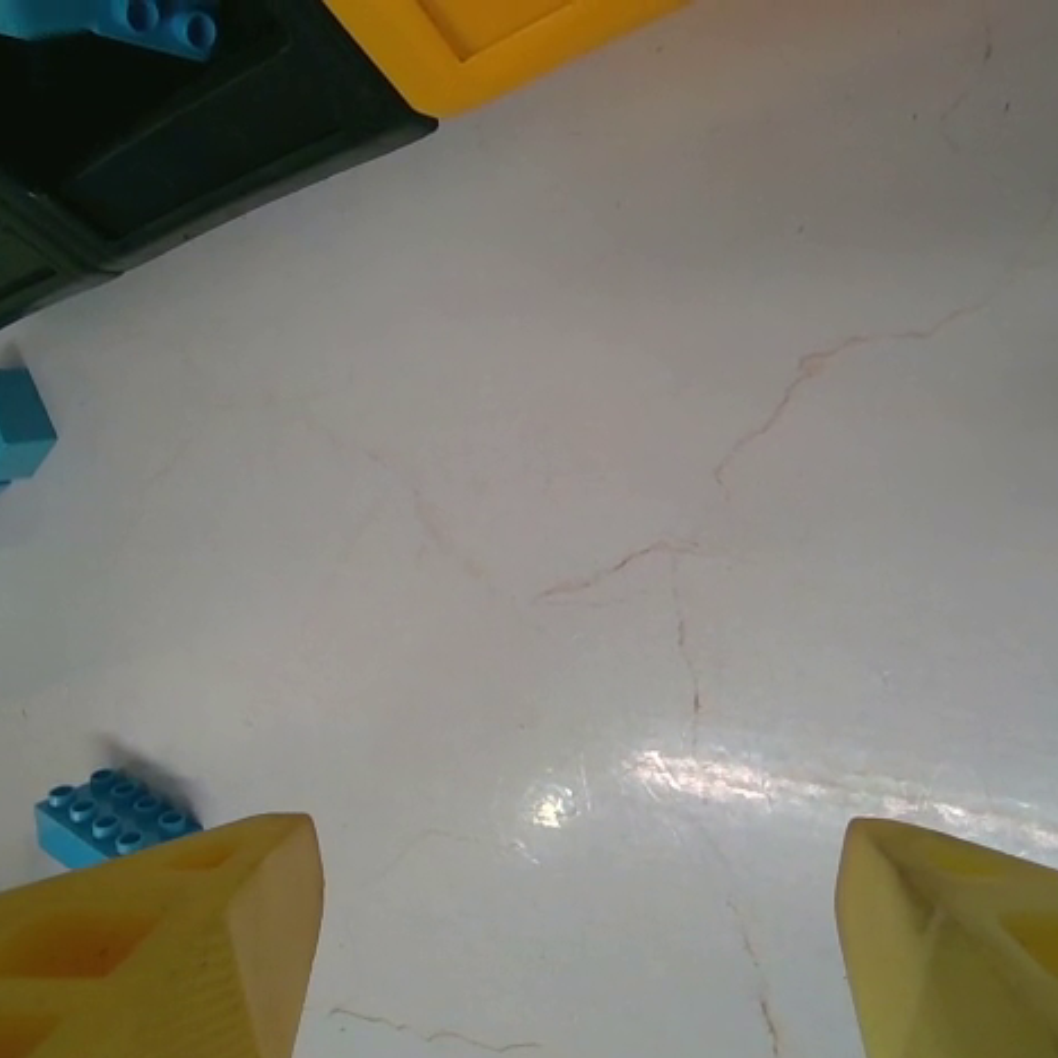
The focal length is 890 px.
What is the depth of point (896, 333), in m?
0.155
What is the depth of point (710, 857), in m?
0.200
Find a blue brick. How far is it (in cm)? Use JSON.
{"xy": [1, 423], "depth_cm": 32.0}
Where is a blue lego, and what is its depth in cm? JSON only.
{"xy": [98, 819], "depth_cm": 32.4}
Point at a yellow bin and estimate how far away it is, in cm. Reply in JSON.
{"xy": [453, 55], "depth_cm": 15.2}
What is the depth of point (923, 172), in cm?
14.7
